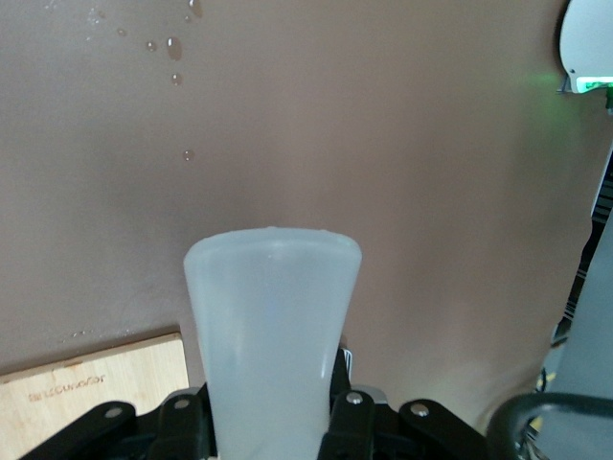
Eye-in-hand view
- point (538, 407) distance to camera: 13.5 centimetres
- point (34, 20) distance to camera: 28.9 centimetres
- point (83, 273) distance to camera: 37.6 centimetres
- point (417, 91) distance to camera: 46.4 centimetres
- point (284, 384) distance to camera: 11.4 centimetres
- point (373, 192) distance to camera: 49.4 centimetres
